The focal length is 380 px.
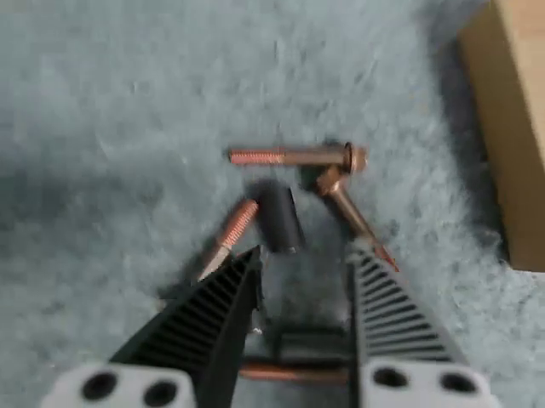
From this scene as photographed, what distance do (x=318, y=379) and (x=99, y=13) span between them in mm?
231

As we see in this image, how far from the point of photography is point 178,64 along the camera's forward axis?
0.216 meters

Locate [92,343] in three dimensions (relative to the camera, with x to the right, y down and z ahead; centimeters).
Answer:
(-8.9, 6.9, 19.1)

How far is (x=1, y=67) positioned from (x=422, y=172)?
23.9 cm

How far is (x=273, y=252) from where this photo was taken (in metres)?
0.203

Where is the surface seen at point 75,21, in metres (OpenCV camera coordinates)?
(-0.108, -0.101, 0.212)

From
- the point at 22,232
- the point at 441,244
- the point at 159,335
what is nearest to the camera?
the point at 159,335

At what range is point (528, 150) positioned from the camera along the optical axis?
200mm

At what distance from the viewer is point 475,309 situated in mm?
221

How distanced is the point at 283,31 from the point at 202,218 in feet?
0.395

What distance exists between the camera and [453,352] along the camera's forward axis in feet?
0.273

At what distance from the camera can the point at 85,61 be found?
0.686ft

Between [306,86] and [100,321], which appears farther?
[306,86]

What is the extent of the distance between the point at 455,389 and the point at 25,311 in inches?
7.62

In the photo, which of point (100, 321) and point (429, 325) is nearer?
point (429, 325)

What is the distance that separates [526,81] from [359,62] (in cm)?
8.8

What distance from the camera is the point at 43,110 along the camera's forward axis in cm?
20.2

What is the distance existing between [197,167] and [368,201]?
0.098m

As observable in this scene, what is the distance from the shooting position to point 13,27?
0.677 feet

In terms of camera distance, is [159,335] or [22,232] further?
[22,232]

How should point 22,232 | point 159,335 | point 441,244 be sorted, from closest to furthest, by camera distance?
point 159,335 → point 22,232 → point 441,244

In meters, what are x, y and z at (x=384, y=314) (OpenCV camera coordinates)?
(0.028, 0.027, 0.096)

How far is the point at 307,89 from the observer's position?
0.224 metres
